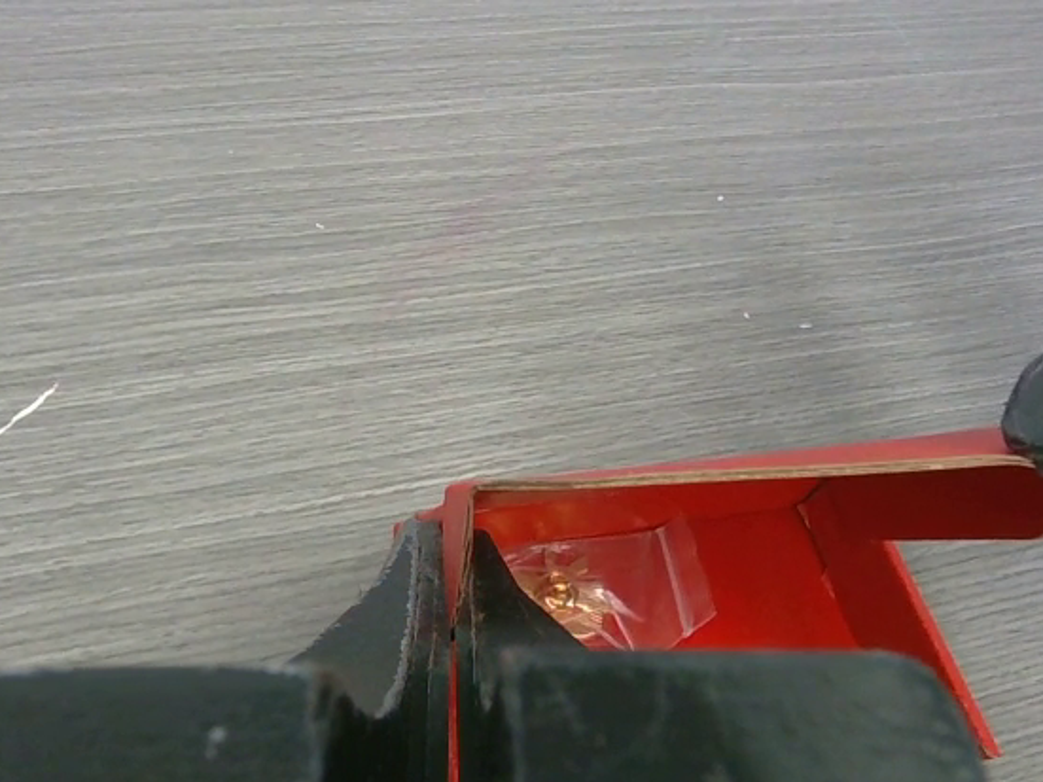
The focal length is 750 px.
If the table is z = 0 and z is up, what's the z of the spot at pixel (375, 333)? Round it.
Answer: about 0 cm
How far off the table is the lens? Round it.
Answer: about 20 cm
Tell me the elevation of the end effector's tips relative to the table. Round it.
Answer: about 6 cm
